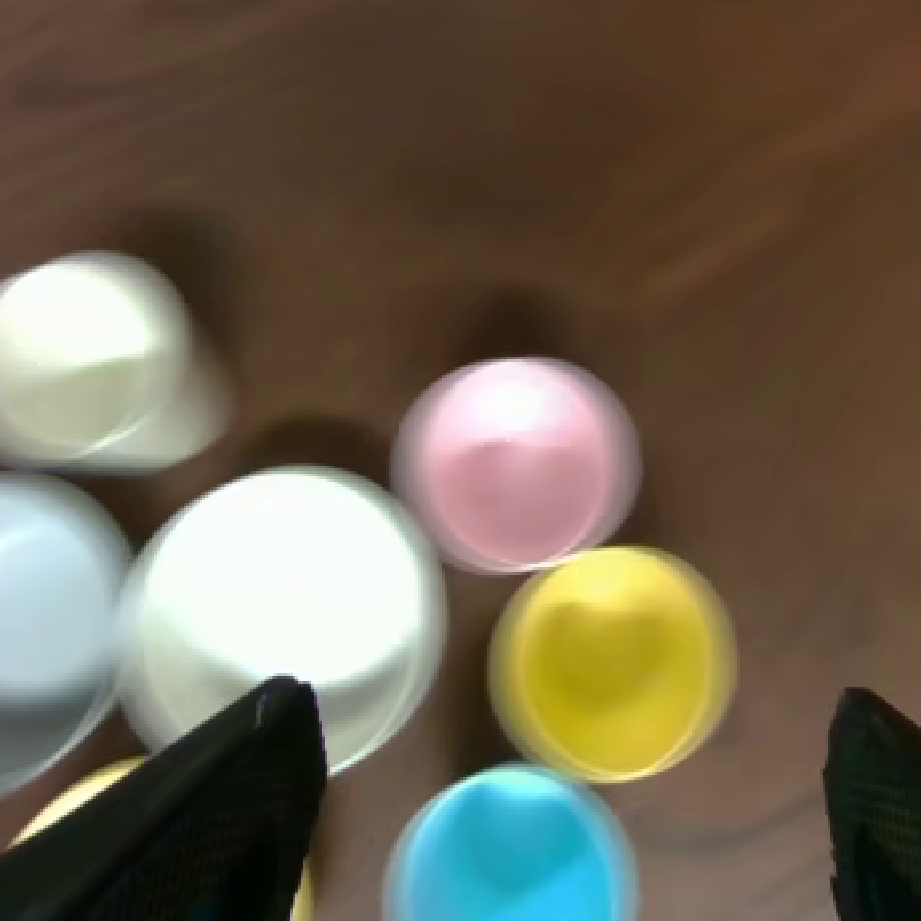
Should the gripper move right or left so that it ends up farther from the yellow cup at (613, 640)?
left

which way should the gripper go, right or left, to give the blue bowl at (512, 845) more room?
right

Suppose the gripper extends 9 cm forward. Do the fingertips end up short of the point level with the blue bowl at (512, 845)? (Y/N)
Y

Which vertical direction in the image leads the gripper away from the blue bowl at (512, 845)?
up

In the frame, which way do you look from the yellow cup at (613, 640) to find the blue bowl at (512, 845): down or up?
down

